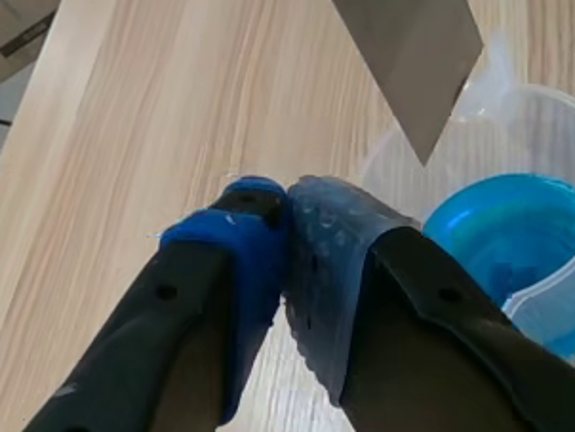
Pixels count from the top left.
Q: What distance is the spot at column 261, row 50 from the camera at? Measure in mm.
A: about 497 mm
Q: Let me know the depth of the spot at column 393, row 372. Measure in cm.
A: about 10 cm
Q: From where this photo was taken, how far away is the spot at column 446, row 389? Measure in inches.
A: about 4 in
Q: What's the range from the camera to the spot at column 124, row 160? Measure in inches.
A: about 20 in
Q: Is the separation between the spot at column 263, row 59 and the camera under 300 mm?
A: nope
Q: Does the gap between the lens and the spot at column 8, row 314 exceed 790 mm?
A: nope
